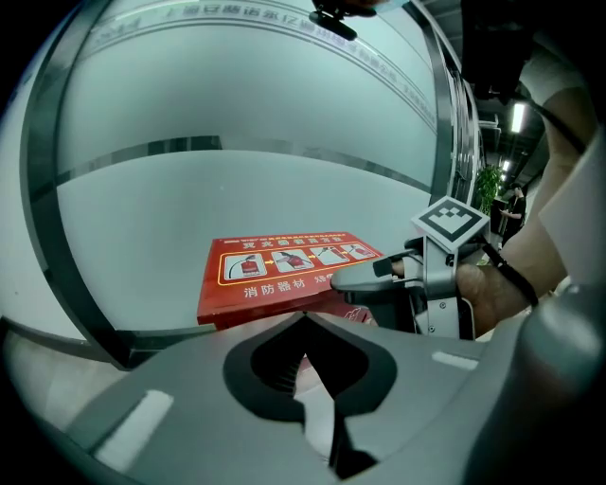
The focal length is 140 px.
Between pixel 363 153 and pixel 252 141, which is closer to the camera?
pixel 252 141

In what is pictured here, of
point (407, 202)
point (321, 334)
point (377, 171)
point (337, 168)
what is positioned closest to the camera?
point (321, 334)

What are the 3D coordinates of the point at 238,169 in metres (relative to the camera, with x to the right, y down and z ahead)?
(-0.166, -0.186, 0.328)

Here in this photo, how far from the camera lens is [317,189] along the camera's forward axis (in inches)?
17.74

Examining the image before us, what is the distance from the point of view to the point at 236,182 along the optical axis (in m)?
0.339

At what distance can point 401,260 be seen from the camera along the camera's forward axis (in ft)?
0.485

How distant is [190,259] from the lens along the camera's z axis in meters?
0.354

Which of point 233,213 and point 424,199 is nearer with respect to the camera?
point 233,213

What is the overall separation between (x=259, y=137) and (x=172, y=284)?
507 mm

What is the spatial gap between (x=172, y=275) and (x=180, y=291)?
0.210 ft

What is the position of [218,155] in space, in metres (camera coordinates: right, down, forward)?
(-0.208, -0.211, 0.293)

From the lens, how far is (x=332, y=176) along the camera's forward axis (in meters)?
0.455

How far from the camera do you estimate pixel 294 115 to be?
0.324m

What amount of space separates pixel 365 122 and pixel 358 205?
1.063 ft

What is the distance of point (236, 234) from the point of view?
15.41 inches

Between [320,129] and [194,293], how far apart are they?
2.165ft

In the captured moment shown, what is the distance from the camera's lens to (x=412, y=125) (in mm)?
514
